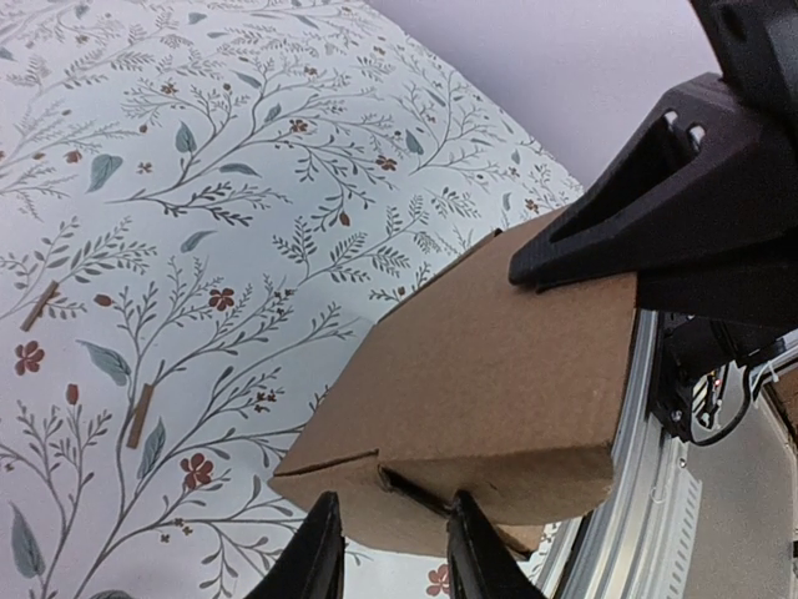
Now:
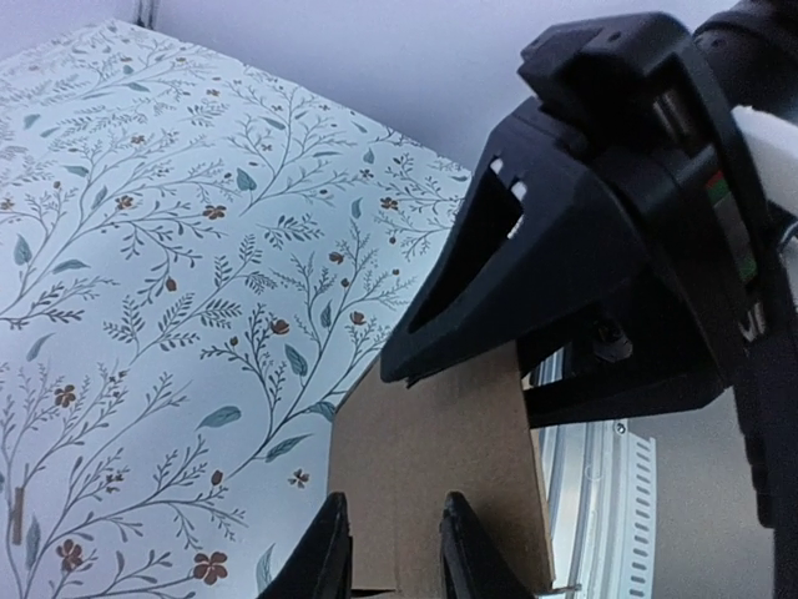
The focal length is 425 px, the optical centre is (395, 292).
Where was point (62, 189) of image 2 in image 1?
[233, 92]
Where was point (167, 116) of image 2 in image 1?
[338, 59]
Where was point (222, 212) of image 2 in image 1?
[393, 166]
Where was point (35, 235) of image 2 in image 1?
[201, 128]
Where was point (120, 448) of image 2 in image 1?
[277, 367]
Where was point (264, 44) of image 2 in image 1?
[424, 20]
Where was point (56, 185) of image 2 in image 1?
[226, 87]
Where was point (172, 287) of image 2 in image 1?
[346, 222]
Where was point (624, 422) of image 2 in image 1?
[685, 458]
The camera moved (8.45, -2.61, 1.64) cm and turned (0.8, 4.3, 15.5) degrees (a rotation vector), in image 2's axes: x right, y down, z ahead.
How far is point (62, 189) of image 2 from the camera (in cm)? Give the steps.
Match in image 1: (233, 92)
Lens distortion: too large to triangulate
Estimated depth: about 26.4 cm
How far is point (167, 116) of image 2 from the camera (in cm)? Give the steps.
Match in image 1: (338, 59)
Lens distortion: too large to triangulate
Estimated depth: about 36.5 cm
